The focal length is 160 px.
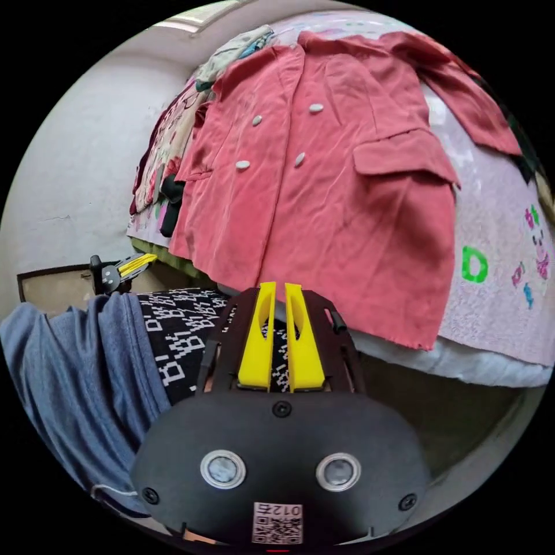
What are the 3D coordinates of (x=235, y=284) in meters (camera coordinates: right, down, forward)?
(-0.087, 0.005, 0.334)

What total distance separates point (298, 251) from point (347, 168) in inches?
6.34

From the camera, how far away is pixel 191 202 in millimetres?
471

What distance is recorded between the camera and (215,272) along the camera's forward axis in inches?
13.99

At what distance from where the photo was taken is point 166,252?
65.0cm

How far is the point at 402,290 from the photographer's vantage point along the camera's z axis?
17.7 cm

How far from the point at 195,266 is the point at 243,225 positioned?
0.23 meters

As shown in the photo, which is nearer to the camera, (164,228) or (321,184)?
(321,184)

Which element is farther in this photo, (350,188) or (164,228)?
(164,228)

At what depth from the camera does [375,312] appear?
201 millimetres

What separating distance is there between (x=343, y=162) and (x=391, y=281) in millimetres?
200

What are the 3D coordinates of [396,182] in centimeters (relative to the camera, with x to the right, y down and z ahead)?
(15.1, -12.5, 14.7)

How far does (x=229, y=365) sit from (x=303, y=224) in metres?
0.25

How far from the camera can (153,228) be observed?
2.570 ft

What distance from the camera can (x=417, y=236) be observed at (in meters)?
0.15

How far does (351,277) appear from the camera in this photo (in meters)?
0.22

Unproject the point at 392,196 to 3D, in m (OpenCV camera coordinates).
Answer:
(0.148, -0.109, 0.159)

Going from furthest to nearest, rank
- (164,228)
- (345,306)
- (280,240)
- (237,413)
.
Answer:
(164,228) > (280,240) > (345,306) > (237,413)

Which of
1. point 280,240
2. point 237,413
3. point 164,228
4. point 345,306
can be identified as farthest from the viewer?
point 164,228

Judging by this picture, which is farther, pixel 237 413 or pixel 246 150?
pixel 246 150

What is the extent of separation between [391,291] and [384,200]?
4.79 inches

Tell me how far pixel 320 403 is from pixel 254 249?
285 millimetres

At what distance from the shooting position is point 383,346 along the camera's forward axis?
21.1 centimetres
